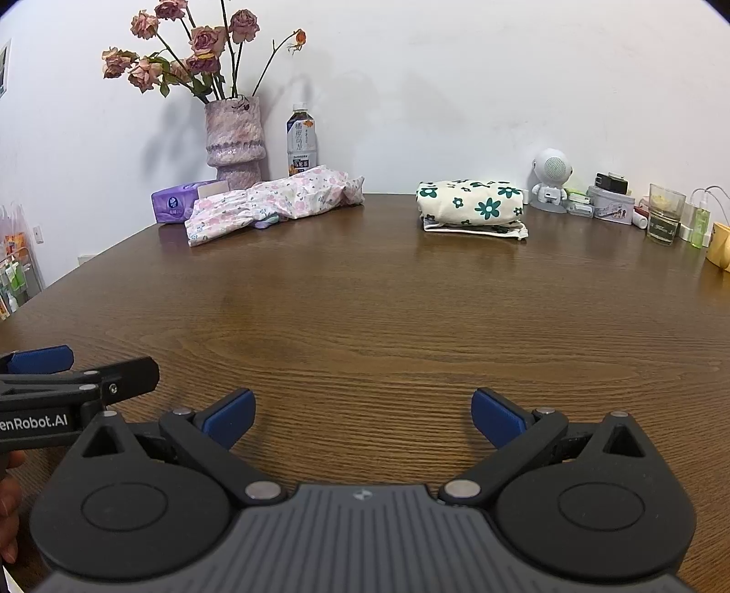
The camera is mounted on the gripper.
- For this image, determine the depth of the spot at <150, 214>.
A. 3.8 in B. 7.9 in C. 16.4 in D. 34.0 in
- D. 34.0 in
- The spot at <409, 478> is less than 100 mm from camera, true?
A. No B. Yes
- A. No
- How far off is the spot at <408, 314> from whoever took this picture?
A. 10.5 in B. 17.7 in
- A. 10.5 in
